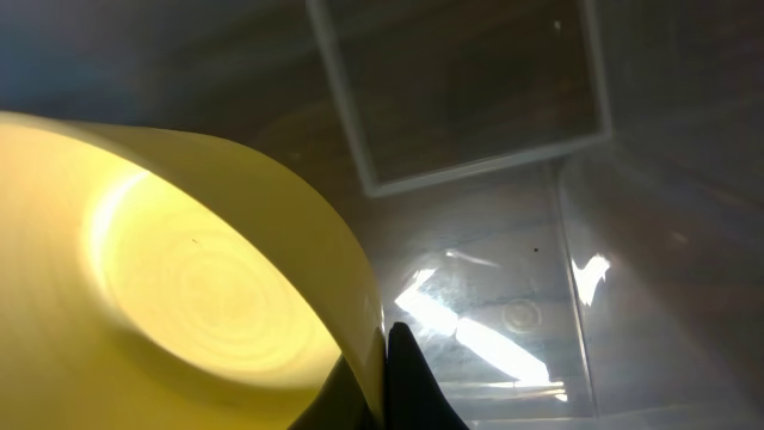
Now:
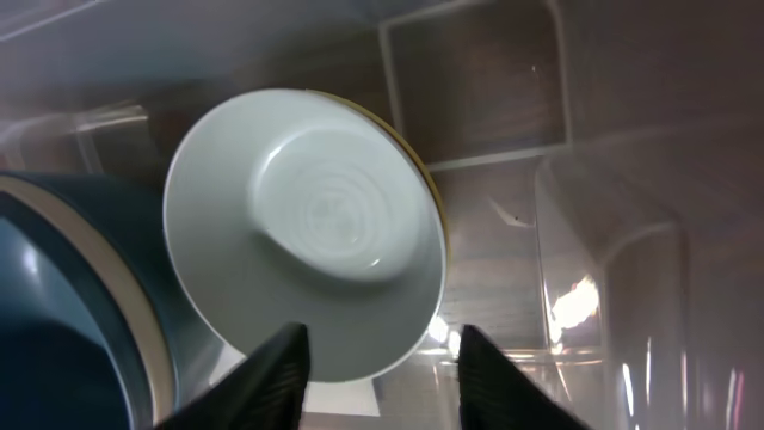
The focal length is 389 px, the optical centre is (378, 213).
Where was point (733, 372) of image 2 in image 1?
out of view
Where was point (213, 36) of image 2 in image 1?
[93, 25]
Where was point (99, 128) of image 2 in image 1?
out of view
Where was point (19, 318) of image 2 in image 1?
out of view
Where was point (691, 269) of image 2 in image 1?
out of view
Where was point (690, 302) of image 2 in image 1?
out of view
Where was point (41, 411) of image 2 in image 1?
out of view
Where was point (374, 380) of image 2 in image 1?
out of view
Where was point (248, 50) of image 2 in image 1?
[144, 41]
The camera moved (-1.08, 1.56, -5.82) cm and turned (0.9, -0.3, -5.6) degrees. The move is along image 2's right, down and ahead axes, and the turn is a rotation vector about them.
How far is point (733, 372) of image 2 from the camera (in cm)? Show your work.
Same point in image 1: out of view, so can't triangulate
Depth ≈ 17.6 cm
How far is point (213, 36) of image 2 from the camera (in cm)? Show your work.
Same point in image 1: (93, 25)
Lens distortion: small
With the camera's turn undone = (93, 25) rotated by (-0.9, 0.3, 5.6) degrees = (118, 7)
Parallax in x = 118 - 213 = -95 px
Pixels from centre = 118 - 378 = -260 px
Depth = (focal length * move right - pixels from centre * move ahead) / parallax = (389 * (-1.08) - (-260) * (-5.82)) / (-95) = (-420.12 - 1513.2) / (-95) = -1933.32 / (-95) = 20.4 cm
